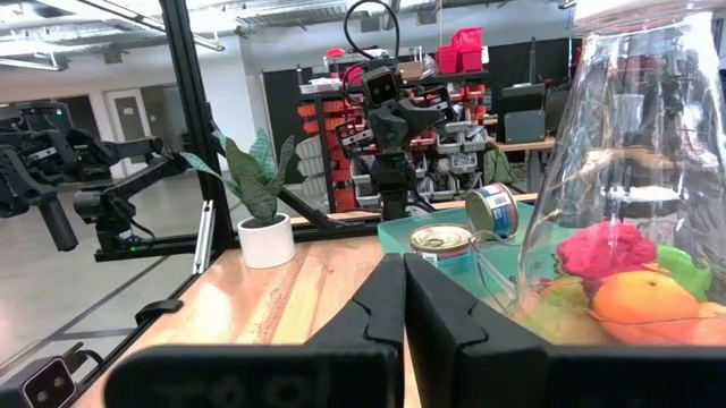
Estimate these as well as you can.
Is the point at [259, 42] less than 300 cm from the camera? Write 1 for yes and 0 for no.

0

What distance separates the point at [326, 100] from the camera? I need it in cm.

261.3 cm, roughly.

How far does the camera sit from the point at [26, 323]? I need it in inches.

I'd estimate 86.1 in.

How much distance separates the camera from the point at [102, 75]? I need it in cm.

450.0 cm.

